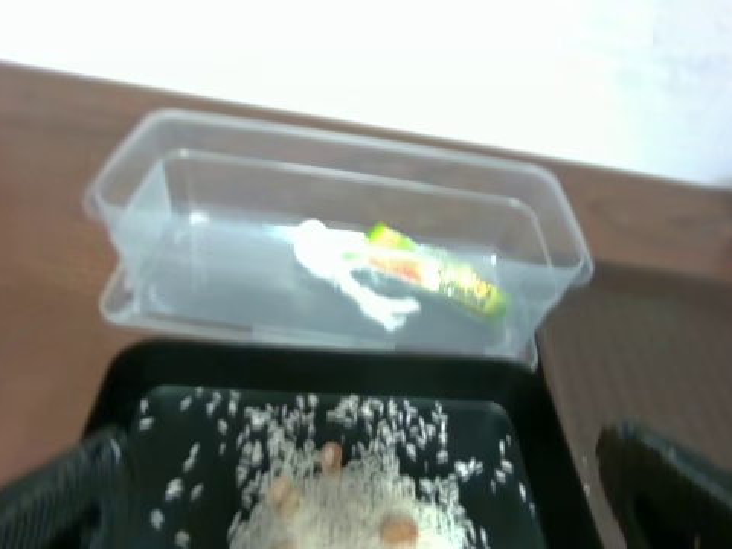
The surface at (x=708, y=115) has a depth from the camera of 58 cm.
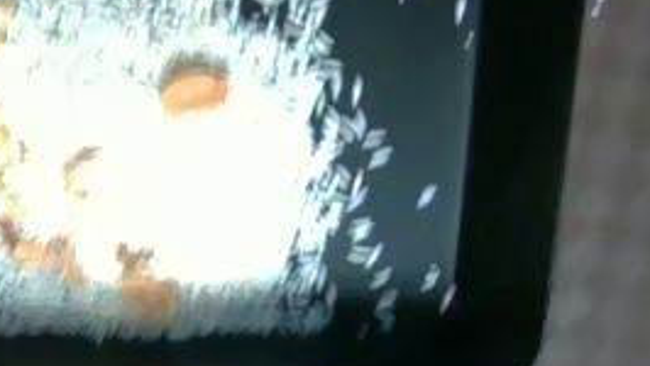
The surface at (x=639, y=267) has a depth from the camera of 29 cm.
